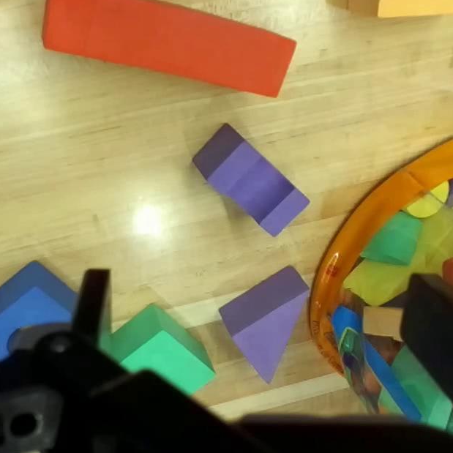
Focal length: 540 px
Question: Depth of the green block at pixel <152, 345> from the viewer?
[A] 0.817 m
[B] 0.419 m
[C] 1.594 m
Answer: B

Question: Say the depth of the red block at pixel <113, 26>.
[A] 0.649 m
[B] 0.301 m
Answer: B

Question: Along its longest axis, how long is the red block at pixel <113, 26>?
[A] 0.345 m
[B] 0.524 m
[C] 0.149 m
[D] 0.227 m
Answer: C

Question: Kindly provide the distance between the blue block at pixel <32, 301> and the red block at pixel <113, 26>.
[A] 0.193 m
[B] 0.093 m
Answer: A

